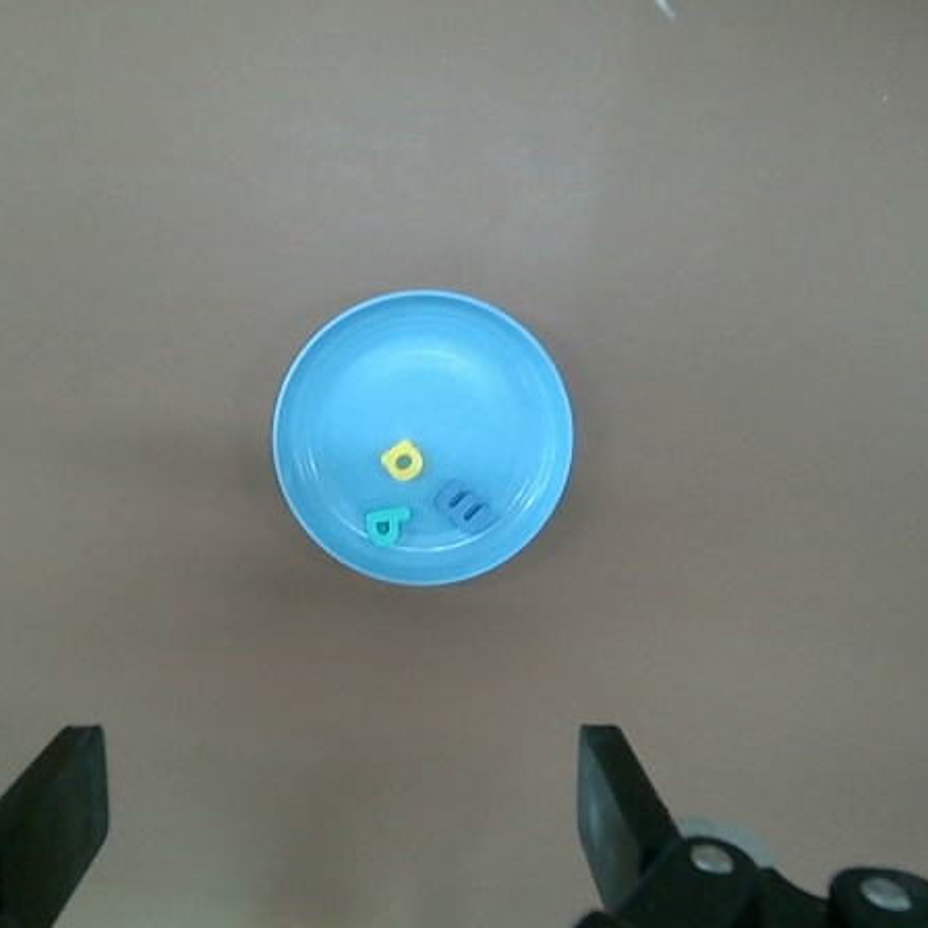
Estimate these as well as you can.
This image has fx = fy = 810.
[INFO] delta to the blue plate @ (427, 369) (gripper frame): 1 inch to the right / 3 inches up / 15 inches forward
